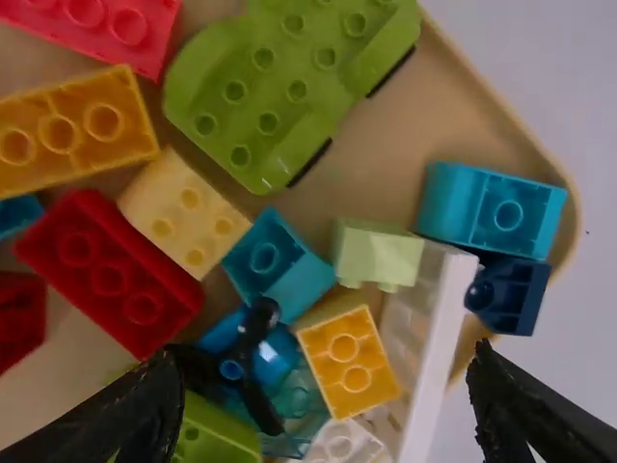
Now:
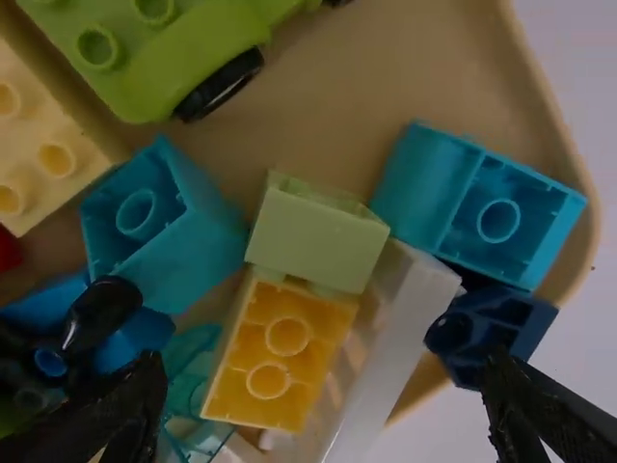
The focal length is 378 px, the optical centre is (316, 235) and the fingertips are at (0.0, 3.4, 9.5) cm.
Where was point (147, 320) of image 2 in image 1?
[279, 334]
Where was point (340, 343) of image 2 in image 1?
[406, 323]
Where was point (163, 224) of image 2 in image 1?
[289, 263]
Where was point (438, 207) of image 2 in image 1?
[465, 213]
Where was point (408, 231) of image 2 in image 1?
[448, 233]
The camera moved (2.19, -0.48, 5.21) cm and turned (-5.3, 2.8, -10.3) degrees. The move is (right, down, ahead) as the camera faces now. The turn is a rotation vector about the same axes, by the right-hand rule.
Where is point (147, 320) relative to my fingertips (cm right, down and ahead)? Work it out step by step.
In image 1: (279, 334)
Lens distortion: small
Corrected for the turn = (279, 334) rotated by (5.3, -2.8, 10.3) degrees = (247, 288)
Shift in x = 247 - 147 = 100 px
Pixels from centre = 247 - 316 = -69 px
Depth = (focal length * move right - pixels from centre * move ahead) / shift = (378 * 2.19 - (-69) * 5.21) / 100 = (827.82 - (-359.49)) / 100 = 1187.31 / 100 = 11.9 cm
Right of the camera = (x - centre x) * depth / focal length = (147 - 316) * 11.9 / 378 = -5.3 cm
Down from the camera = (y - centre y) * depth / focal length = (320 - 235) * 11.9 / 378 = 2.7 cm
From the fingertips = (right, down, depth) - fingertips = (-5.3, 2.7, 11.9) - (0.0, 3.4, 9.5) = (-5.3, -0.7, 2.4) cm
Is that point where the fingertips would close? no
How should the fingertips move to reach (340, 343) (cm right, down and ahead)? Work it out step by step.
In image 1: (406, 323)
Lens distortion: small
Corrected for the turn = (406, 323) rotated by (5.3, -2.8, 10.3) degrees = (372, 299)
Shift in y = 299 - 343 = -44 px
Pixels from centre = 299 - 235 = 64 px
Depth = (focal length * move down - pixels from centre * move ahead) / shift = (378 * (-0.48) - 64 * 5.21) / (-44) = (-181.44 - 333.44) / (-44) = -514.88 / (-44) = 11.7 cm
Right of the camera = (x - centre x) * depth / focal length = (340 - 316) * 11.7 / 378 = 0.7 cm
Down from the camera = (y - centre y) * depth / focal length = (343 - 235) * 11.7 / 378 = 3.3 cm
From the fingertips = (right, down, depth) - fingertips = (0.7, 3.3, 11.7) - (0.0, 3.4, 9.5) = (0.7, -0.1, 2.2) cm
Is that point where the fingertips would close? no
